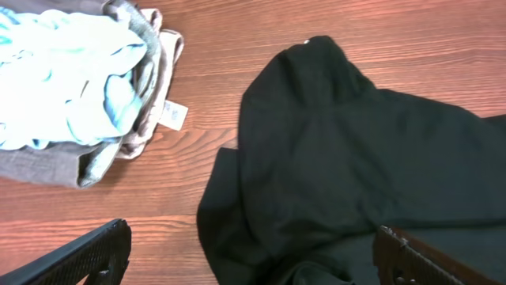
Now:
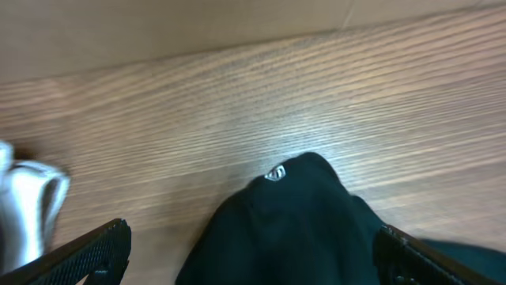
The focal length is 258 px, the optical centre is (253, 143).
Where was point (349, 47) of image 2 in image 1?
out of view
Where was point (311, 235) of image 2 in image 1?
[321, 77]
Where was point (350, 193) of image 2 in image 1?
[348, 61]
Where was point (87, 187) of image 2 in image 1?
[194, 50]
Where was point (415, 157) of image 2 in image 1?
[386, 49]
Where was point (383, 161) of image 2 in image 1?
[367, 50]
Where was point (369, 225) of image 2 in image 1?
[354, 76]
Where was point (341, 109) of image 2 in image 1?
[345, 20]
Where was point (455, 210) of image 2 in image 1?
[406, 78]
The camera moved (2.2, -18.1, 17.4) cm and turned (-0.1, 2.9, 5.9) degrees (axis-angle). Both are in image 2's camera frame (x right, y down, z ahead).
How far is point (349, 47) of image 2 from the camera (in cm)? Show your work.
Match in image 1: out of view, so can't triangulate
Estimated depth ≈ 26.0 cm
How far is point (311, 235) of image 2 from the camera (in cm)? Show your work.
Match in image 1: (321, 77)
Lens distortion: small
With the camera's turn undone = (321, 77) rotated by (0.1, -2.9, -5.9) degrees = (300, 71)
Disparity in y = 71 - 235 = -164 px
Pixels from centre = 71 - 143 = -72 px
Depth = (focal length × move down - pixels from centre × move ahead) / disparity = (258 × (-18.1) - (-72) × 17.4) / (-164) = (-4669.8 - (-1252.8)) / (-164) = -3417 / (-164) = 20.8 cm
